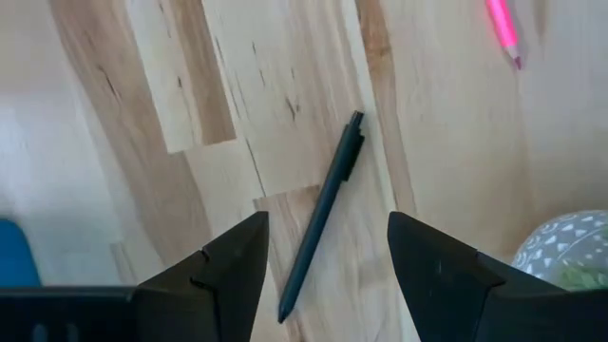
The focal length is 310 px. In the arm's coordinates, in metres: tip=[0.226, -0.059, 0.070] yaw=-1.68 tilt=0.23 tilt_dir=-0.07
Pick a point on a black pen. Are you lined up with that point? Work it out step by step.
Black pen: pixel (322, 218)
Spot straight below the gripper: (324, 189)
Offset right in the image ≈ -0.002 m
Offset up in the image ≈ -0.018 m
Image right, in the arm's axes = (cos(yaw), sin(yaw)) = (cos(-1.68), sin(-1.68)) = (-0.109, -0.994)
Image up, in the arm's axes = (-sin(yaw), cos(yaw)) = (0.994, -0.109)
Move = offset right × image right + offset up × image up = -0.002 × (-0.109, -0.994) + (-0.018) × (0.994, -0.109) = (-0.018, 0.004) m
New position = tip + move = (0.226, -0.059) + (-0.018, 0.004) = (0.208, -0.055) m
Length of the move = √((-0.018)² + 0.004²) = 0.018 m
Lined up (within 0.02 m)? 0.018 < 0.02, so yes
